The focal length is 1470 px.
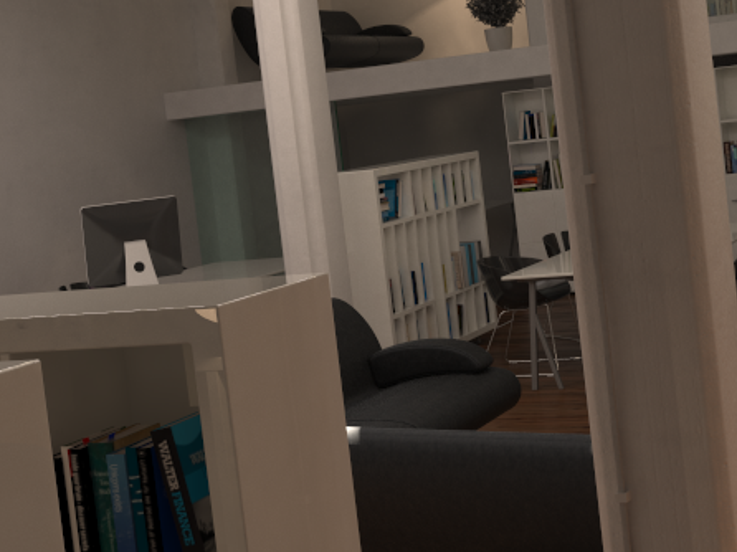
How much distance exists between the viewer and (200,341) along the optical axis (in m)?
3.52

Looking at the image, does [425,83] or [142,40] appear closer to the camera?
[425,83]

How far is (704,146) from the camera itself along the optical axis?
4.26m

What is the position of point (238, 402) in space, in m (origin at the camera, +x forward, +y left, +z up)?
(3.54, 0.30, -0.30)

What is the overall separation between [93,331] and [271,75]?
8.44 meters

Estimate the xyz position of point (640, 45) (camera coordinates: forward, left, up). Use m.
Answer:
(4.14, -0.78, 0.66)

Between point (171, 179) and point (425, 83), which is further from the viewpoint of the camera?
point (171, 179)

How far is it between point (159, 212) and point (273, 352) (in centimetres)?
1057

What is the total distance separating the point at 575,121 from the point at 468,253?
10.1 metres

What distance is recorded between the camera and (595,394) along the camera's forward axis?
4360 millimetres

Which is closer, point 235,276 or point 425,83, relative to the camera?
point 235,276

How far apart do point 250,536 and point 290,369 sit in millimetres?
437

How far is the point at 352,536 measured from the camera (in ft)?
13.1

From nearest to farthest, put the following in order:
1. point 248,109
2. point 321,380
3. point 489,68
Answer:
point 321,380 → point 489,68 → point 248,109

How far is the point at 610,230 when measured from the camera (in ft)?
14.0

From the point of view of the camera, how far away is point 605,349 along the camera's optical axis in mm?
4293

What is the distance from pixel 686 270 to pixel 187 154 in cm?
1568

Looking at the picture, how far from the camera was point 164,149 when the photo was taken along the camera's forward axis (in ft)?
62.3

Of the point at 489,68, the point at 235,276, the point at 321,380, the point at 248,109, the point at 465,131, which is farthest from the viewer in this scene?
the point at 465,131

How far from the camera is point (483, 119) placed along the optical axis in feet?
73.1

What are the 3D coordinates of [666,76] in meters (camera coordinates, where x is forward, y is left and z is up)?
(4.12, -0.85, 0.57)

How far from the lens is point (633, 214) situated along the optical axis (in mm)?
4223

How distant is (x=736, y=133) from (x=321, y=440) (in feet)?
44.4
